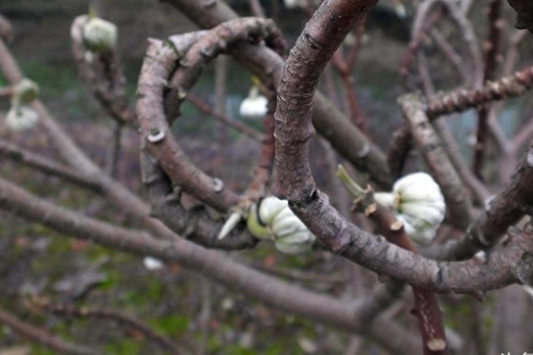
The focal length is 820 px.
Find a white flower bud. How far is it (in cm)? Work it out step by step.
Pixel: (416, 204)
Edges: (398, 179), (435, 232)
Size in pixels = √((435 − 398)² + (232 − 179)²) = 65 px
Physical size ≈ 2.1 cm
Depth = focal length × physical size / size in pixels = 820 × 2.1 / 65 = 26.5 cm
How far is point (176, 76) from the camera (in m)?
0.267
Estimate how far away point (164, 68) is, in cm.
26.4
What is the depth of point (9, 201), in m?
0.406
